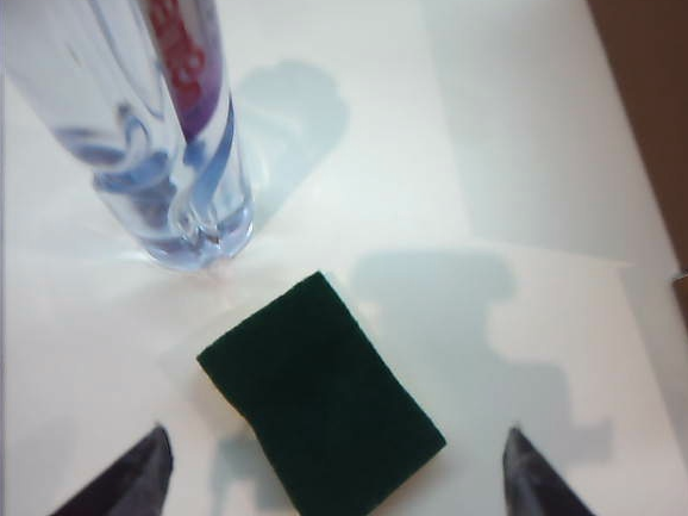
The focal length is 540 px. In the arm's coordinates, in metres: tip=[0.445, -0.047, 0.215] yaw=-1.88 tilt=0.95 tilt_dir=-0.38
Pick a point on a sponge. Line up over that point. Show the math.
Sponge: at (321, 395)
Going straight down, the gripper lands at: (327, 471)
Offset right in the image ≈ -0.005 m
Offset up in the image ≈ 0.031 m
Image right, in the arm's axes = (cos(yaw), sin(yaw)) = (cos(-1.88), sin(-1.88)) = (-0.304, -0.953)
Image up, in the arm's axes = (-sin(yaw), cos(yaw)) = (0.953, -0.304)
Move = offset right × image right + offset up × image up = -0.005 × (-0.304, -0.953) + 0.031 × (0.953, -0.304) = (0.031, -0.005) m
New position = tip + move = (0.445, -0.047) + (0.031, -0.005) = (0.476, -0.052) m
Distance to move = √(0.031² + (-0.005)²) = 0.031 m
Lined up before moving (within 0.02 m)? 0.031 ≥ 0.02, so no
